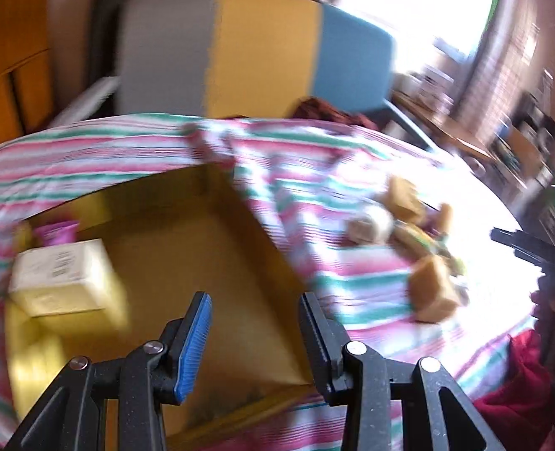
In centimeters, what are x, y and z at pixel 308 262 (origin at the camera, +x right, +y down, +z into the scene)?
(3.7, 4.3, 30.4)

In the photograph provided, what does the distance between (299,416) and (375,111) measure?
1.185 metres

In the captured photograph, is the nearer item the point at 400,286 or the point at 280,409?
the point at 280,409

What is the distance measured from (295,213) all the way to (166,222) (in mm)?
175

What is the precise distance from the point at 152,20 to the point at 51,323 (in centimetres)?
103.6

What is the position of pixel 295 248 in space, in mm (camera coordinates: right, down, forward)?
(22, 29, 325)

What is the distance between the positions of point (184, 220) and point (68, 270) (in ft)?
0.540

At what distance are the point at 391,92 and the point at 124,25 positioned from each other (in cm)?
137.3

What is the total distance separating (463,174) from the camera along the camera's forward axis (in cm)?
73.4

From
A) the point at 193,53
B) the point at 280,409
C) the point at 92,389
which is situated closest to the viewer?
the point at 92,389

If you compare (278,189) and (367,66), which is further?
(367,66)

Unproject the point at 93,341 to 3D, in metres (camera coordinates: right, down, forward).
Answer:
(-0.183, 0.118, 0.192)

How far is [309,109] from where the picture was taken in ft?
2.388

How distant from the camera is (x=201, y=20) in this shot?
0.707 m

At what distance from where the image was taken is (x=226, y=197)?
0.322 m

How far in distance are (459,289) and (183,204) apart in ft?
1.376

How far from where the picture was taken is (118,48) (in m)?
0.688

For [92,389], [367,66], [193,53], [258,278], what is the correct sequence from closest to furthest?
[92,389] → [258,278] → [193,53] → [367,66]

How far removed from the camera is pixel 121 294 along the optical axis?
0.235 m

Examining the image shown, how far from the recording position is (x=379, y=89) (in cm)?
98.7

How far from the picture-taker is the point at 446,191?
57.1 centimetres

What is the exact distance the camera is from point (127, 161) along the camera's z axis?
38.1 cm

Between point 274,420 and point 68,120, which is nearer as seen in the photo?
point 274,420
